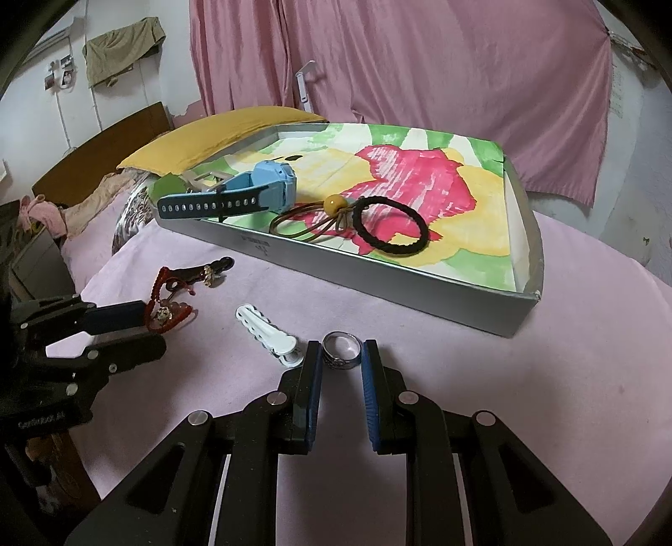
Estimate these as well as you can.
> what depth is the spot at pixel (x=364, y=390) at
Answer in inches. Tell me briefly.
The spot at pixel (x=364, y=390) sits 3.9 inches from the camera.
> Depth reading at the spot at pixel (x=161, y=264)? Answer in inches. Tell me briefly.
The spot at pixel (x=161, y=264) is at a depth of 7.5 inches.
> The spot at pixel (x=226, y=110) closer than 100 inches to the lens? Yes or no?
Yes.
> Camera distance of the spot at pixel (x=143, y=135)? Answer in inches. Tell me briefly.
Seen from the camera, the spot at pixel (x=143, y=135) lies at a depth of 60.7 inches.
